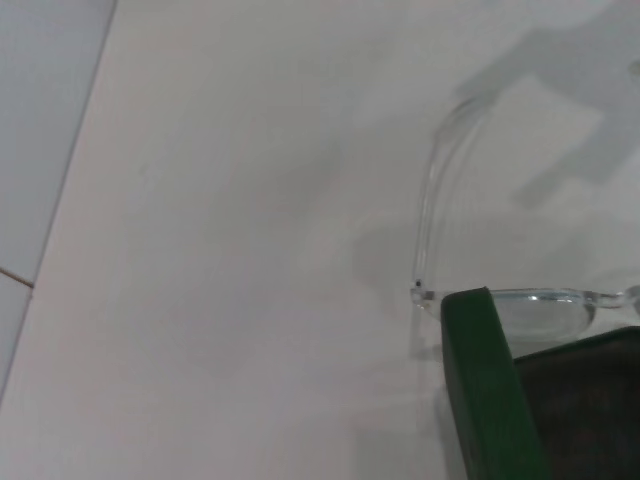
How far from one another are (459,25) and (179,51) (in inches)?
9.45

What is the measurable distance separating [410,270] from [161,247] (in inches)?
6.97

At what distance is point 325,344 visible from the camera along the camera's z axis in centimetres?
31.3

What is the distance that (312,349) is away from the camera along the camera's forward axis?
315 mm

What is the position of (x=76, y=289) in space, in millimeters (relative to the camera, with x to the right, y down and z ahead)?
(-162, 32, 420)

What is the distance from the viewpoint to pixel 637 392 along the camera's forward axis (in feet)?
0.750

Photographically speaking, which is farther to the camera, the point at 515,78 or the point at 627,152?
the point at 515,78

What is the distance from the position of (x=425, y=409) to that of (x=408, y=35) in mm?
238

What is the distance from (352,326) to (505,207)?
0.097 metres

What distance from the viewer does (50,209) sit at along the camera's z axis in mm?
445

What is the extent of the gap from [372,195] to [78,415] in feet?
0.715

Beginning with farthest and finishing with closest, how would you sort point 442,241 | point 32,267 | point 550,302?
point 32,267 > point 442,241 > point 550,302

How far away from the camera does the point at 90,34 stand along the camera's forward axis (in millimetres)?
518

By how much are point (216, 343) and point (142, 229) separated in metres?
0.118

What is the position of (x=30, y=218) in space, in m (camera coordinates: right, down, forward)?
(-0.196, -0.017, 0.426)

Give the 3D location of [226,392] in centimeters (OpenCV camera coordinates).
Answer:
(-4.6, 8.0, 32.7)

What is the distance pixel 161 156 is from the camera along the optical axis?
450 millimetres

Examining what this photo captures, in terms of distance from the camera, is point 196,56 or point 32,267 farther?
point 196,56

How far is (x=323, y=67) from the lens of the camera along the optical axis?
0.415 metres

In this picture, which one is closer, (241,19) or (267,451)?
(267,451)

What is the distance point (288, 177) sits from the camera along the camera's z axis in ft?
1.251

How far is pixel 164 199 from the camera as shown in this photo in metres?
0.425

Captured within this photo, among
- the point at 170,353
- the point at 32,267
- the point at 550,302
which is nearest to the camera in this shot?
the point at 550,302
